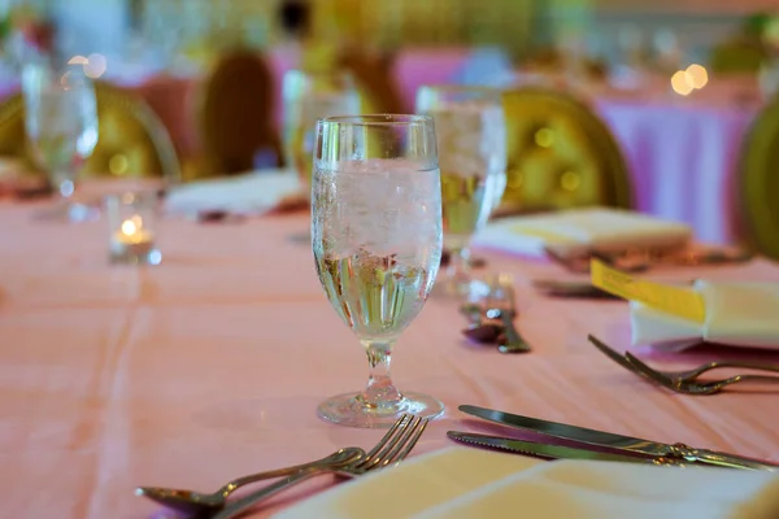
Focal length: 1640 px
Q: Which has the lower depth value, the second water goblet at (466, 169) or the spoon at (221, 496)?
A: The spoon
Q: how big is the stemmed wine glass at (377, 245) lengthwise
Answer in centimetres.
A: Roughly 18.1 centimetres
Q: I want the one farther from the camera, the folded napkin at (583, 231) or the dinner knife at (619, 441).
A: The folded napkin
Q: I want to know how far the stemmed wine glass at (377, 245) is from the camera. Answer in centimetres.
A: Roughly 95.1 centimetres
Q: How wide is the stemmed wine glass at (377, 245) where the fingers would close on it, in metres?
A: Roughly 0.073 metres
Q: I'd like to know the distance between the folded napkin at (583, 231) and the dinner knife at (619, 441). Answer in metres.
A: Roughly 0.622 metres
